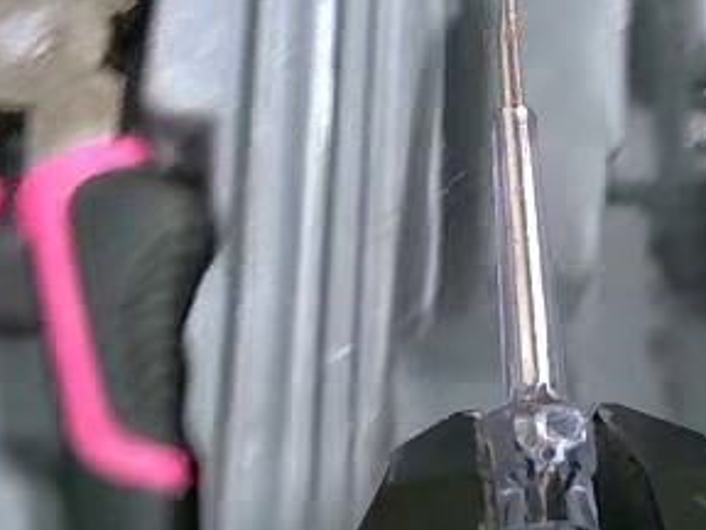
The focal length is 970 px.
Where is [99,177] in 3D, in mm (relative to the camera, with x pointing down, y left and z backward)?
(-10, 30, -120)

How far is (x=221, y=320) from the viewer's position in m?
0.118

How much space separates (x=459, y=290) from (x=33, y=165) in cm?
5.4

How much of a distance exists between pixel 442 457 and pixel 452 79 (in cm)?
6.5

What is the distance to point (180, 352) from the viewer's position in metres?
0.117

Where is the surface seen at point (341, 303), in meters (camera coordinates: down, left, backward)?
(0.005, 0.001, -0.121)

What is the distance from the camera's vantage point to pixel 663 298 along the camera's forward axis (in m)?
0.133

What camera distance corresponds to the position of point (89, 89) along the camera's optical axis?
0.125m

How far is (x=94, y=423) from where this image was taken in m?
0.111

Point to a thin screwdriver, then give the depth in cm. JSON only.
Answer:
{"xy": [520, 246], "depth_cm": 11.0}

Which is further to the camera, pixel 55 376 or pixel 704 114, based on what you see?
pixel 704 114

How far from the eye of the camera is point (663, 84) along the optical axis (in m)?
0.141

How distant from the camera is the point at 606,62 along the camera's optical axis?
136mm

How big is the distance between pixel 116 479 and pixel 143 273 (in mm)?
24

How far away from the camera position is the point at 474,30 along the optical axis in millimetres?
136

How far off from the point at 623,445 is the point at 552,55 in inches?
2.80

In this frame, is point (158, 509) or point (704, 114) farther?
point (704, 114)
